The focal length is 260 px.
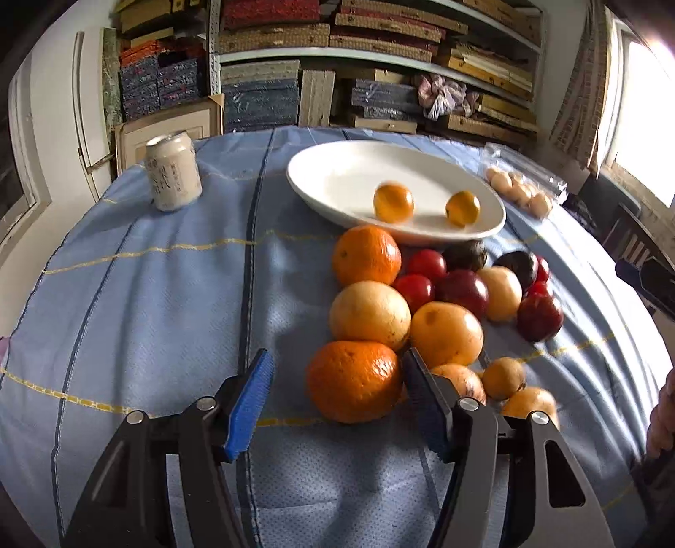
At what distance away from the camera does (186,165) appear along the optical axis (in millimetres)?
226

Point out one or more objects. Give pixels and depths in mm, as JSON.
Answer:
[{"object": "white oval plate", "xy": [321, 156], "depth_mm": 313}, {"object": "pale drink can", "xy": [173, 171], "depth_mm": 215}]

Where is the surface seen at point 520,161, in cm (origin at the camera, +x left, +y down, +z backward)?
(-33.7, -23.5, -35.5)

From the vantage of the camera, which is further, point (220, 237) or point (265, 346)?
point (220, 237)

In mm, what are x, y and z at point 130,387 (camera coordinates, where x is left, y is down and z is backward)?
(134, 64, -117)

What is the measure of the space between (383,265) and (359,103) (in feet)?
4.278

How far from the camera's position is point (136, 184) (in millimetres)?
320

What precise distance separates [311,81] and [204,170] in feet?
3.526

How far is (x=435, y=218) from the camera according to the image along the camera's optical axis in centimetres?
26.0

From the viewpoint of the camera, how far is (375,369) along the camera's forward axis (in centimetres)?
10.7

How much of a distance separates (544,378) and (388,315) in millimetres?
141

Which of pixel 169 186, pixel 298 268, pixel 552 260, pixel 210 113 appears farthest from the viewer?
pixel 210 113

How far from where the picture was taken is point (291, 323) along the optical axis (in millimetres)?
163

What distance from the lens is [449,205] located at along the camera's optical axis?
0.812 ft

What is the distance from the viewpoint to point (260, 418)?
0.397ft

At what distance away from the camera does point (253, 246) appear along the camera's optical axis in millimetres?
218

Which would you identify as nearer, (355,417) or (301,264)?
(355,417)

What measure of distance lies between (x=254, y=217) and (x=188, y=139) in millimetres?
129
